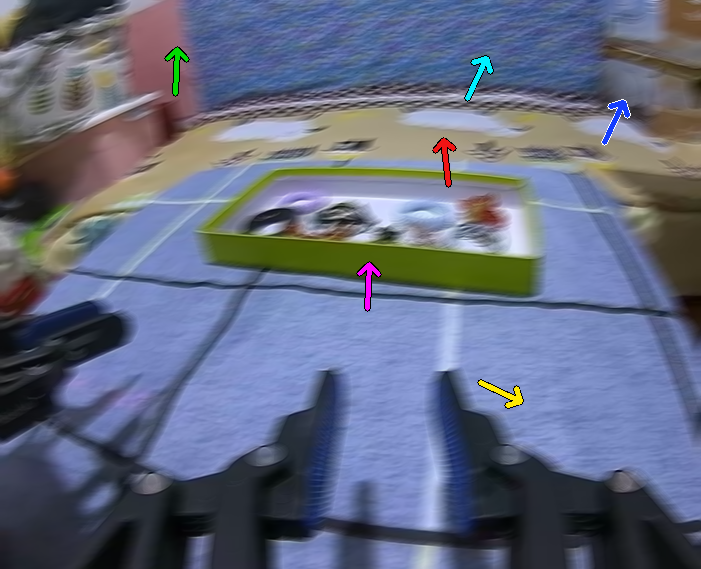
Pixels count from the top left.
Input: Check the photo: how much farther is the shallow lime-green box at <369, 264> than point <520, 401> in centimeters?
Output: Taking point <520, 401> as the reference, the shallow lime-green box at <369, 264> is farther away by 9.5cm.
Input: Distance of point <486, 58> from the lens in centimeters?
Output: Point <486, 58> is at a depth of 120.1cm.
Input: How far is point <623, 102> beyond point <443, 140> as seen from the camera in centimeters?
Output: The range offset of point <623, 102> beyond point <443, 140> is 17.9cm.
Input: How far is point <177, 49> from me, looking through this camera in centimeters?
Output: The distance between the camera and point <177, 49> comes out to 130.3cm.
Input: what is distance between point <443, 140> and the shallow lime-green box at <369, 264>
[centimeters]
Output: Taking depth into account, point <443, 140> and the shallow lime-green box at <369, 264> are 64.6cm apart.
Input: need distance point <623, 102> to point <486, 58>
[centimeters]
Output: In the real scene, point <623, 102> and point <486, 58> are separated by 54.2cm, point to point.
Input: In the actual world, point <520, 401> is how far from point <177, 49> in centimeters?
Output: The direct distance between point <520, 401> and point <177, 49> works out to 177.1cm.
